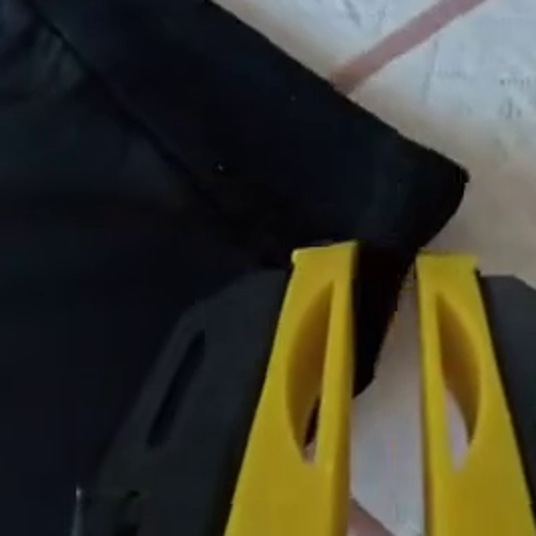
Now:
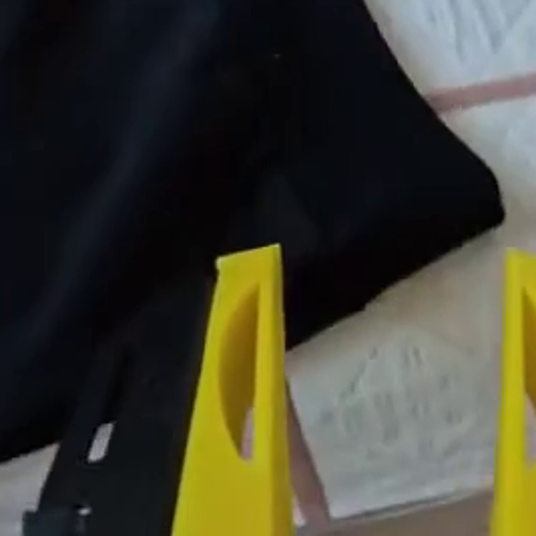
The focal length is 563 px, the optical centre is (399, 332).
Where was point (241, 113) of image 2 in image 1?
[151, 178]
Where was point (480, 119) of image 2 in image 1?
[395, 77]
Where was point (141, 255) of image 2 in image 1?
[104, 359]
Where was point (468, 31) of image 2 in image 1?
out of view
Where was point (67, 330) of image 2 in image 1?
[64, 456]
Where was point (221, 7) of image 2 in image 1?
[105, 82]
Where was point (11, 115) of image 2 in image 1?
out of view
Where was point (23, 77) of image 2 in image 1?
out of view
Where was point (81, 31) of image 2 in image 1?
out of view
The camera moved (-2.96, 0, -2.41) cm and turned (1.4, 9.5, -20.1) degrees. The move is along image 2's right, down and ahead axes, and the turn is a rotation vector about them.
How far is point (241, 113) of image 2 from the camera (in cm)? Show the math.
Same point in image 1: (151, 178)
Lens distortion: too large to triangulate
Estimated depth ≈ 17.2 cm
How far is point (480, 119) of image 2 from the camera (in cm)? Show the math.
Same point in image 1: (395, 77)
Lens distortion: too large to triangulate
Estimated depth ≈ 18.5 cm
